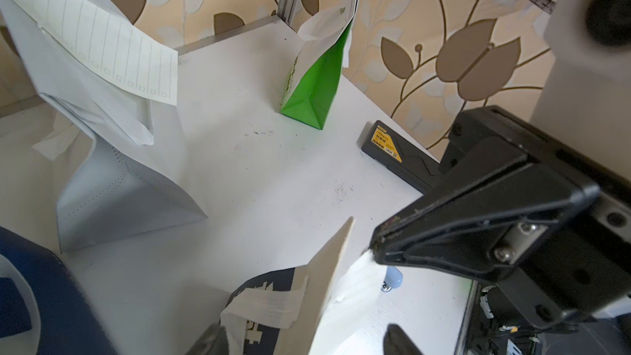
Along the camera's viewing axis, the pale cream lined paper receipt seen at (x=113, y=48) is 24 centimeters out.
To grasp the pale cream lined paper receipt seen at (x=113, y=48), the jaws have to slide left.
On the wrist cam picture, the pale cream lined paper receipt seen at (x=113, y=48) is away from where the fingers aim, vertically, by 9 centimeters up.
